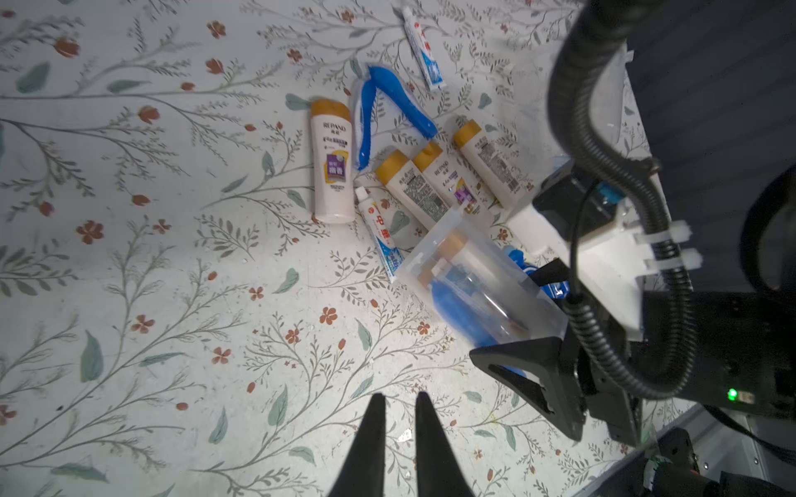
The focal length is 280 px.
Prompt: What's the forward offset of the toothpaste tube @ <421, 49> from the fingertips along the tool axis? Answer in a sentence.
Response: Looking down the gripper's axis, the fingertips are behind the toothpaste tube @ <421, 49> by 360 millimeters.

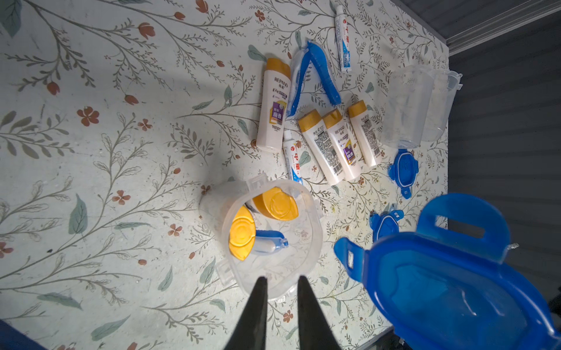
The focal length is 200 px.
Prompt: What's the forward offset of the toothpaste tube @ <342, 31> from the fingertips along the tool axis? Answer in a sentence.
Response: Looking down the gripper's axis, the fingertips are behind the toothpaste tube @ <342, 31> by 353 millimeters.

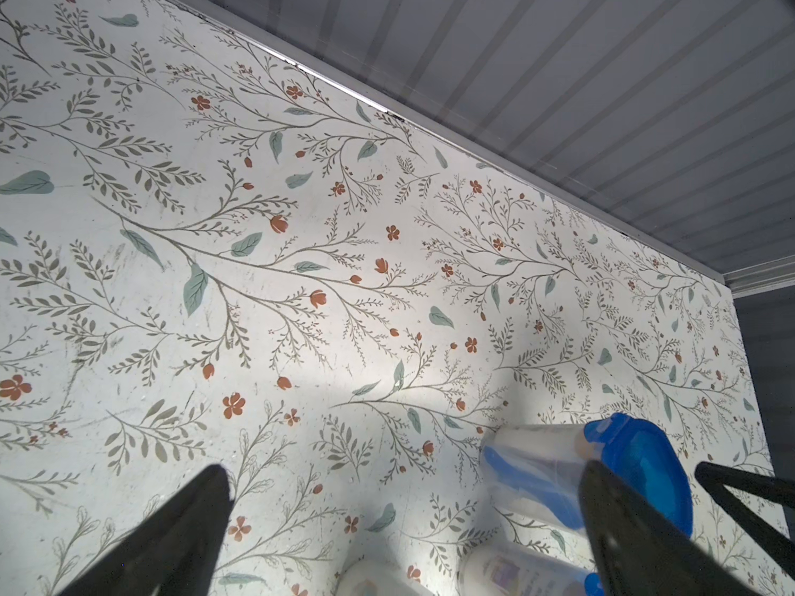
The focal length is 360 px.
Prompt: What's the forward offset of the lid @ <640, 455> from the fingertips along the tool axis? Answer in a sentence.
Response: Looking down the gripper's axis, the fingertips are behind the lid @ <640, 455> by 98 millimeters.

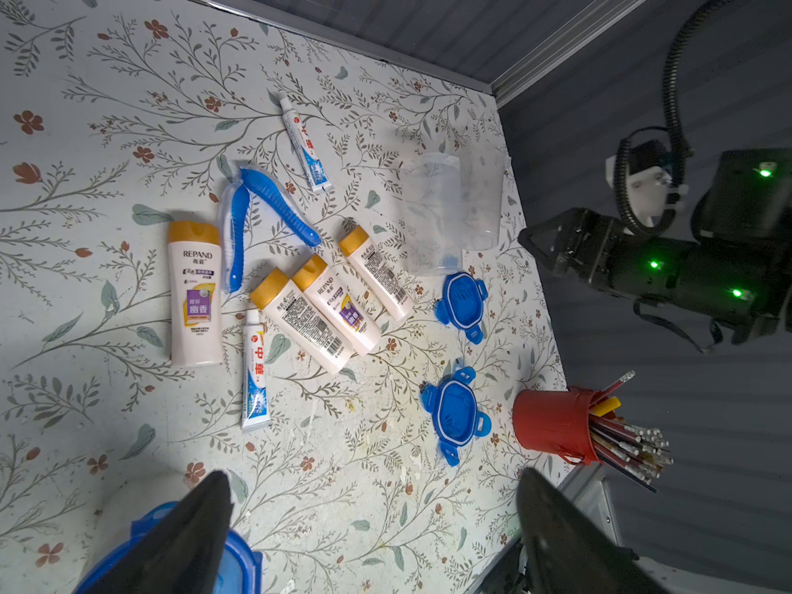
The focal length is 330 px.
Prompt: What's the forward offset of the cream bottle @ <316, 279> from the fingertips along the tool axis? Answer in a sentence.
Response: Looking down the gripper's axis, the fingertips are behind the cream bottle @ <316, 279> by 259 millimeters.

